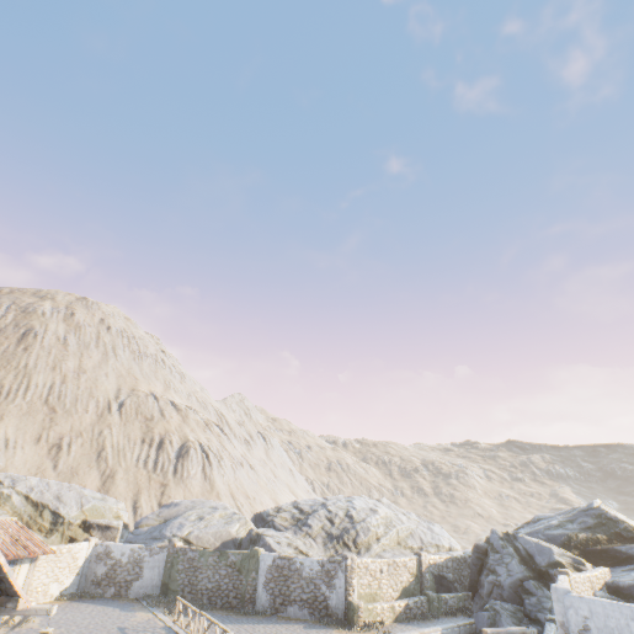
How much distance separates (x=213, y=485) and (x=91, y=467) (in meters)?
15.5

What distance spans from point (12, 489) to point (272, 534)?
1929 cm

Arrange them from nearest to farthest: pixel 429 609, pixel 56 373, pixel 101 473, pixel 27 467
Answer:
1. pixel 429 609
2. pixel 27 467
3. pixel 101 473
4. pixel 56 373

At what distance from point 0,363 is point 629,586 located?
253ft

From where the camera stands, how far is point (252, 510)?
5639 cm

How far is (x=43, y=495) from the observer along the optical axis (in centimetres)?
3057

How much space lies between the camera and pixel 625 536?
27125 millimetres

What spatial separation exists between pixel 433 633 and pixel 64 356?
235 ft

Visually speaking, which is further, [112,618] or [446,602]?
[446,602]

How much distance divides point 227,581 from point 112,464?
115 ft

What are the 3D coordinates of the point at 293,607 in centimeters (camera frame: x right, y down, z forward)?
(-128, 1671, 2311)

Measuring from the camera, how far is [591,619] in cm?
1443

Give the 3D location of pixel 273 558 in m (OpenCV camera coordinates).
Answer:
(-2.58, 14.81, 24.63)

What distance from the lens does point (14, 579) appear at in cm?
1134

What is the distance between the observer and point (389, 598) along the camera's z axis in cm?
2384

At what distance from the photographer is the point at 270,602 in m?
23.7

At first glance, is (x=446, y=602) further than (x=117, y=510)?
No

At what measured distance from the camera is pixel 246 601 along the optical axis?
2404 cm

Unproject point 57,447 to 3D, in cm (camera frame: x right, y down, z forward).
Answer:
(-3306, 1669, 5208)

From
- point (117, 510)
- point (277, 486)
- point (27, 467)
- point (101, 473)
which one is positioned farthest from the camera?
point (277, 486)

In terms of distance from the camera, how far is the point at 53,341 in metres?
72.9

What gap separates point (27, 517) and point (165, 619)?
14320 mm

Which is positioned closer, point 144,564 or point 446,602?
point 446,602
